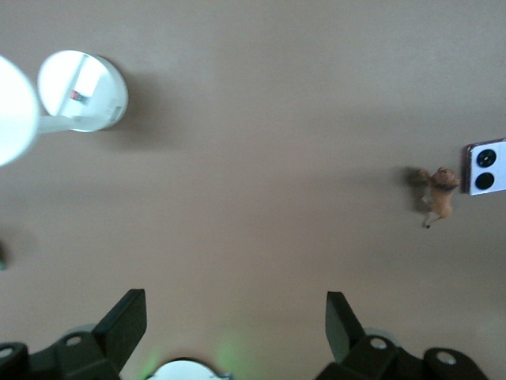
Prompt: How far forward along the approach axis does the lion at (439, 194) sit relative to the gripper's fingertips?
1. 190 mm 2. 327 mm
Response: 2

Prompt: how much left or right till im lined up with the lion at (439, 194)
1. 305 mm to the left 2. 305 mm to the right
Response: 2

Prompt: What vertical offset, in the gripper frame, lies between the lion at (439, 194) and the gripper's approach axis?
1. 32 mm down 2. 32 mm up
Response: 2

